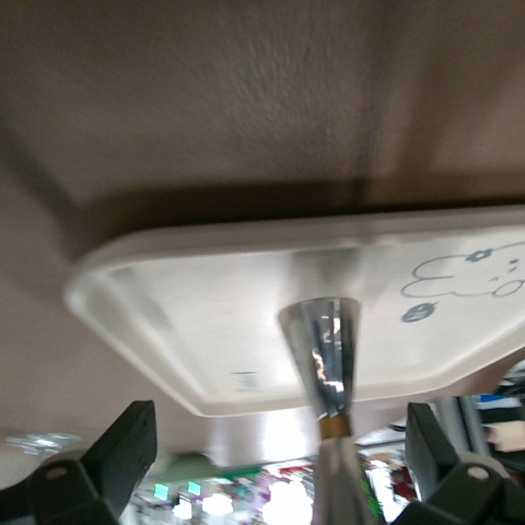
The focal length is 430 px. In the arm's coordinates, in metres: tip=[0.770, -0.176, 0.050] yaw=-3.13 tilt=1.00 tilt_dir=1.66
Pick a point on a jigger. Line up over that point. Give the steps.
Jigger: at (319, 327)
Spot straight below the gripper: (267, 306)
Error right in the image ≈ 0.022 m
Error up in the image ≈ -0.004 m
Image right, in the arm's axes = (cos(yaw), sin(yaw)) = (cos(-3.13), sin(-3.13)) = (-1.000, -0.012)
Image up, in the arm's axes = (-sin(yaw), cos(yaw)) = (0.012, -1.000)
Move = error right × image right + error up × image up = 0.022 × (-1.000, -0.012) + (-0.004) × (0.012, -1.000) = (-0.022, 0.004) m
Goal = tip + move = (0.770, -0.176) + (-0.022, 0.004) = (0.748, -0.172) m
Distance to move = √((-0.022)² + 0.004²) = 0.022 m
Lined up to begin with (within 0.02 m)? 0.022 ≥ 0.02, so no
